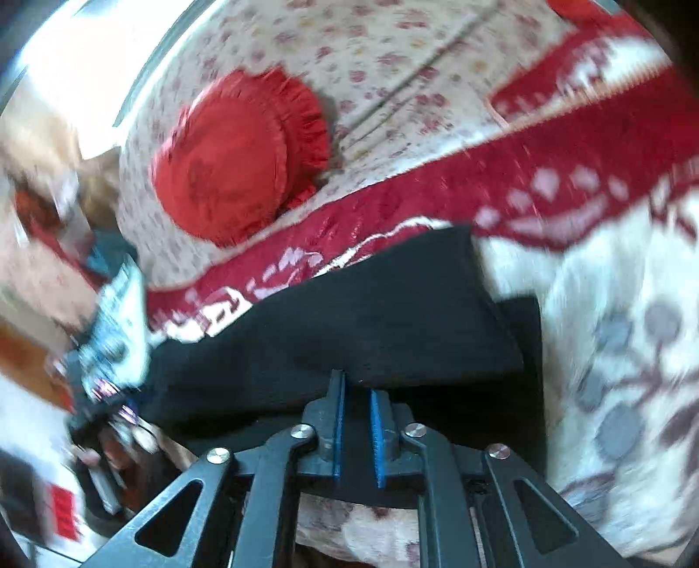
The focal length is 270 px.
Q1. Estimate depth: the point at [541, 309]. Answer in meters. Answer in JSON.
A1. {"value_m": 0.121}

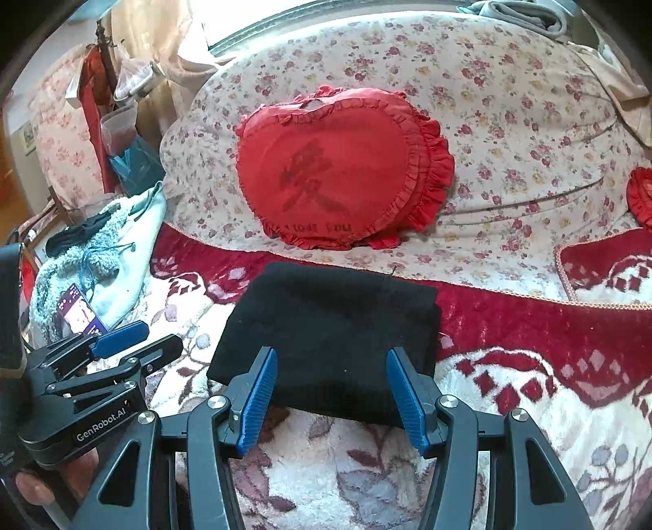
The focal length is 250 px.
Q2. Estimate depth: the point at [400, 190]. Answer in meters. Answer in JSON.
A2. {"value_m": 0.373}

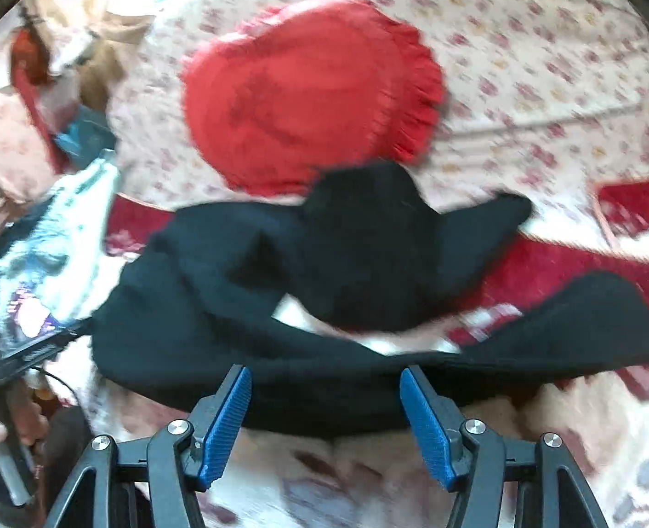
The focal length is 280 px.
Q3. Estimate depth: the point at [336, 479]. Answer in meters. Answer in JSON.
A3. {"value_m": 0.136}

